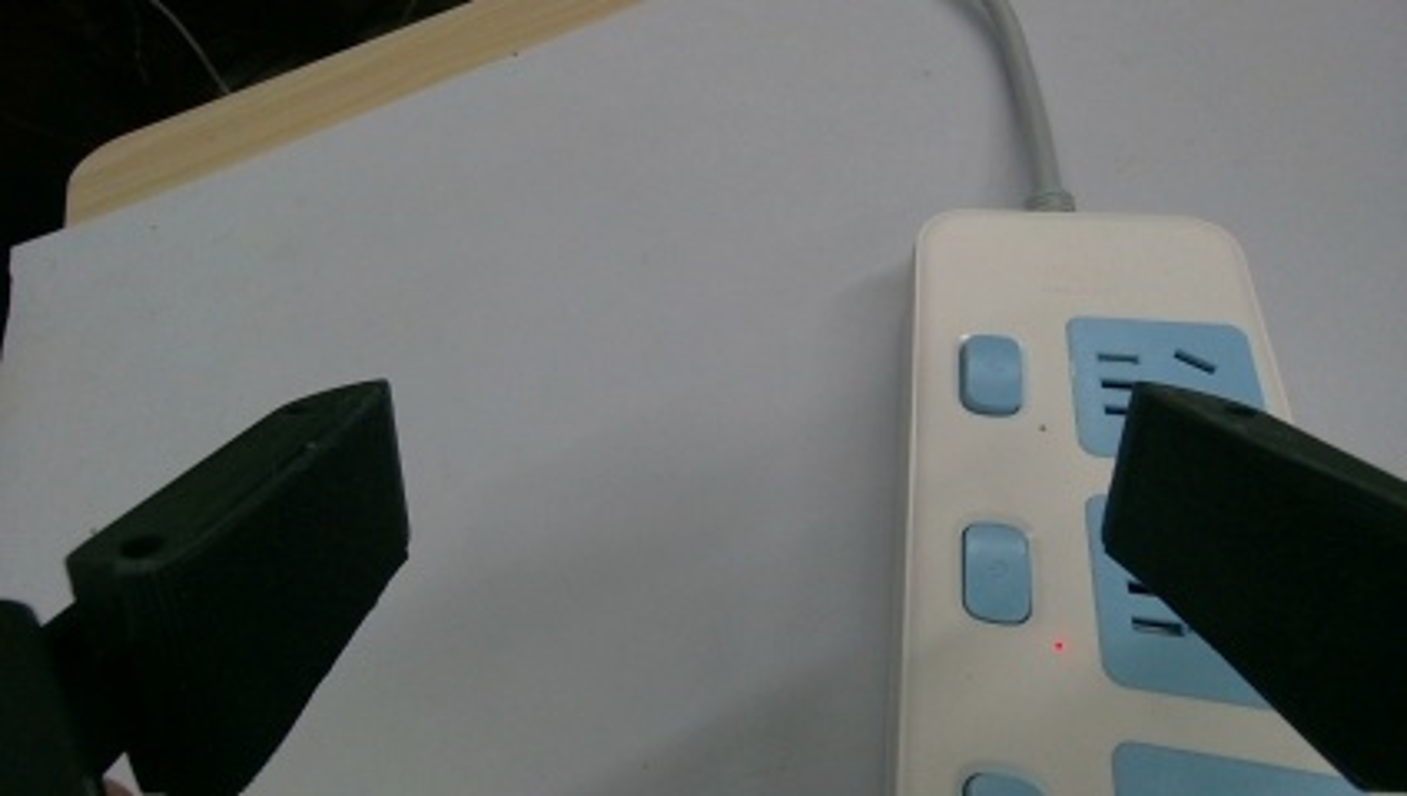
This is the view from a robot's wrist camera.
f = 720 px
Prompt: In this photo, which way must the power strip travel vertically to reach the small blue switch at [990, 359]: up or down?
Response: up

Prompt: To sit in the horizontal centre of the image, should the power strip move right or left?
Response: left

